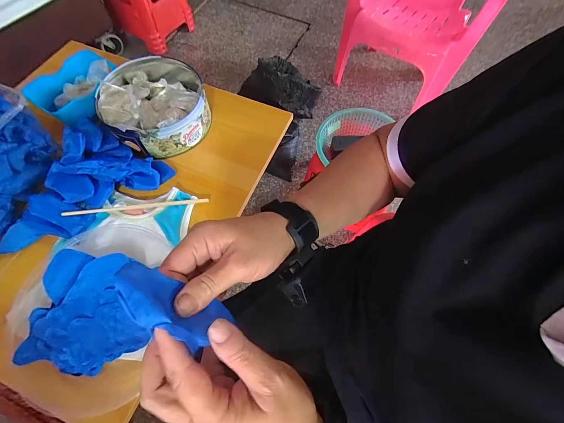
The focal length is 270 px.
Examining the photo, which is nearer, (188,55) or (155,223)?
(155,223)

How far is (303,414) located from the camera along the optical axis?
0.629ft

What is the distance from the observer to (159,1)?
114.7 cm

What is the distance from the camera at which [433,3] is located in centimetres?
101.3

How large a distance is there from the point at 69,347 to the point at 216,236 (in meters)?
0.306

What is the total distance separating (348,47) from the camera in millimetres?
1020

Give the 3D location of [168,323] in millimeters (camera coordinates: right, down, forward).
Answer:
(-77, 76, 182)

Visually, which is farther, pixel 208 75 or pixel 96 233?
pixel 208 75

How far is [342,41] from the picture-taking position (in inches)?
40.88

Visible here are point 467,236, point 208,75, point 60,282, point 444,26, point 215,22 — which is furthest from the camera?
point 215,22

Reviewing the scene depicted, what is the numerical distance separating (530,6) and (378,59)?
1.089 meters

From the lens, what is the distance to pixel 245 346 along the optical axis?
195 mm

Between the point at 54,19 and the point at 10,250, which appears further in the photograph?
the point at 54,19

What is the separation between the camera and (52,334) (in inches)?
14.09

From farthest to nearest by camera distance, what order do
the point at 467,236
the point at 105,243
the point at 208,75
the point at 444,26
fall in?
the point at 208,75 > the point at 444,26 > the point at 105,243 > the point at 467,236

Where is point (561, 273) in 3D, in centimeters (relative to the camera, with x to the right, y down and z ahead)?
(16.5, 3.7, 15.9)

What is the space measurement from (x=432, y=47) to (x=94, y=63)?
100.9 centimetres

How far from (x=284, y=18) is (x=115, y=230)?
142.3 cm

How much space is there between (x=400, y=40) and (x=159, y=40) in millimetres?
1036

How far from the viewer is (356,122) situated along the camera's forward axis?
75.8 centimetres

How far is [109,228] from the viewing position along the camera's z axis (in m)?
0.418

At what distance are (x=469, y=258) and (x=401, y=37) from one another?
102.8cm

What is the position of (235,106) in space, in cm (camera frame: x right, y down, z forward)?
(-9.8, -22.4, 56.9)
